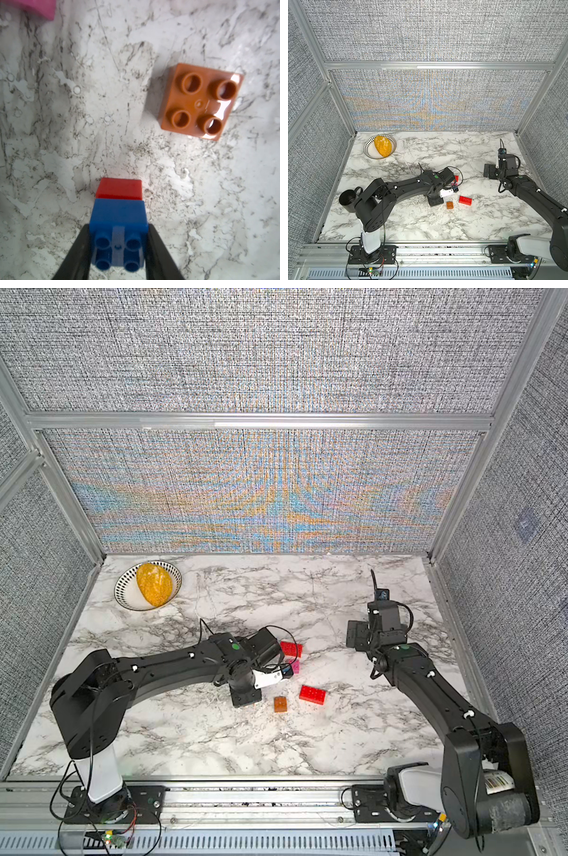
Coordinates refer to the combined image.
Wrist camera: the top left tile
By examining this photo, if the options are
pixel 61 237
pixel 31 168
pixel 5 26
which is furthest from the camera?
pixel 61 237

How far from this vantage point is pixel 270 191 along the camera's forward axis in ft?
0.404

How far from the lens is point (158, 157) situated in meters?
0.112

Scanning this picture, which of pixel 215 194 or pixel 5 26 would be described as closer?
pixel 5 26

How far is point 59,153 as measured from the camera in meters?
0.108

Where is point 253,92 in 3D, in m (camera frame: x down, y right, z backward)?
(-0.025, 0.063, -0.101)

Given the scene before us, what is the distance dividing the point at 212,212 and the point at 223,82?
0.302 feet

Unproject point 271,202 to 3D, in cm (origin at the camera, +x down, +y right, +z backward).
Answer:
(4.1, 9.1, -12.6)

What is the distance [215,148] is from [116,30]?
0.296ft

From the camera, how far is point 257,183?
4.75 inches

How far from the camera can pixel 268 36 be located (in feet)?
0.303

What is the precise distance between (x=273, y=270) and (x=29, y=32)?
0.810ft

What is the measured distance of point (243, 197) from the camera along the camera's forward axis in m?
0.124

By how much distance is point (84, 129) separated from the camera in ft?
0.338

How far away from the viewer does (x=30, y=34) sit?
8.3cm

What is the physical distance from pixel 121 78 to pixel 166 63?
0.026 metres

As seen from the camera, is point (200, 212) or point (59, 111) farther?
point (200, 212)
